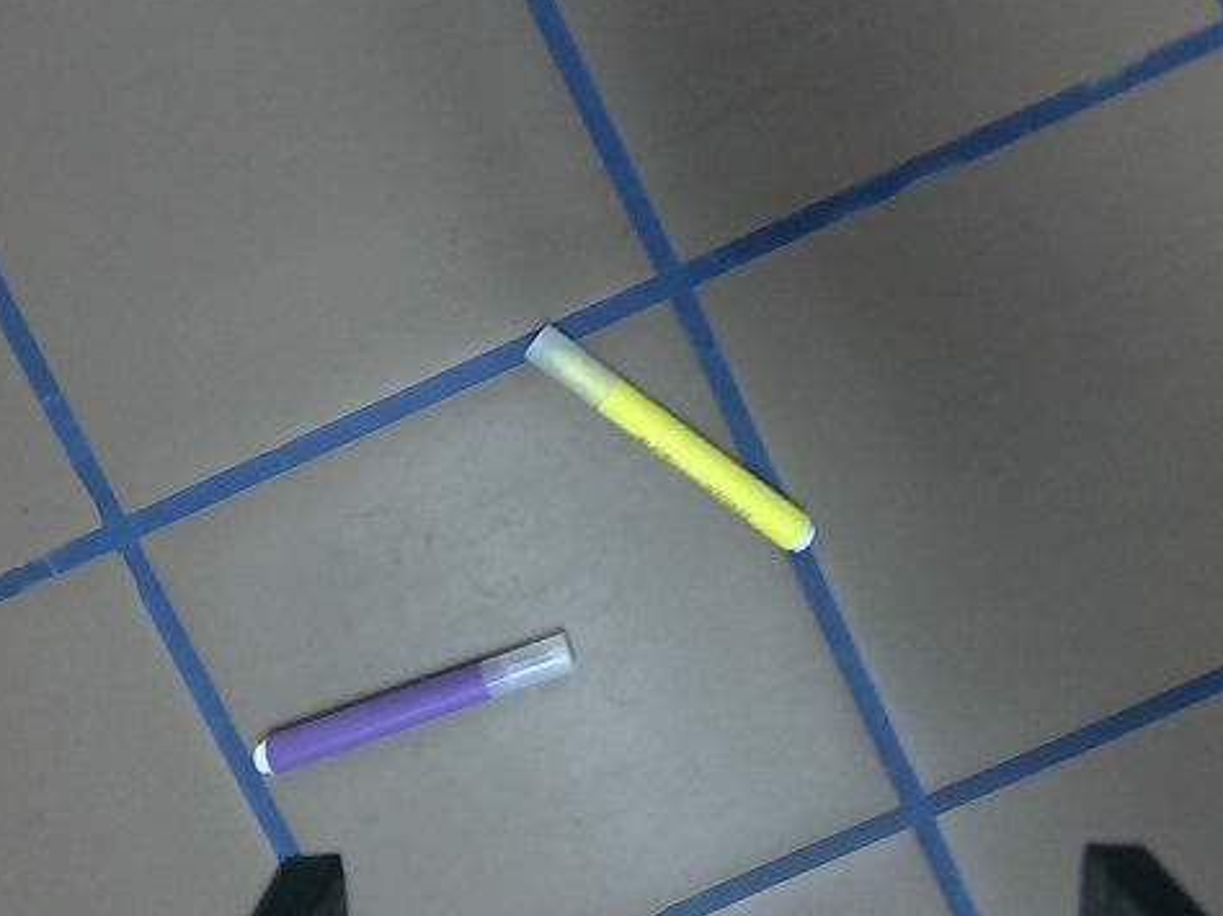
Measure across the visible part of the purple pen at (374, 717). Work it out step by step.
Physical span ≈ 13.4 cm
Edges: (254, 759), (568, 650)
Apparent span = √((568 - 254)² + (759 - 650)²) = 332 px
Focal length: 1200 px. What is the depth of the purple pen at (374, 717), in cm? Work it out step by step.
Distance from the camera = focal length × physical span / apparent span = 1200 × 13.4 / 332 = 48.4 cm
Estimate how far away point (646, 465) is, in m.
0.48
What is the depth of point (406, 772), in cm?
49.0
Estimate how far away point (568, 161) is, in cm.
46.3
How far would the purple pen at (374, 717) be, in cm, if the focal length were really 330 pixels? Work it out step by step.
Distance from the camera = focal length × physical span / apparent span = 330 × 13.4 / 332 = 13.3 cm
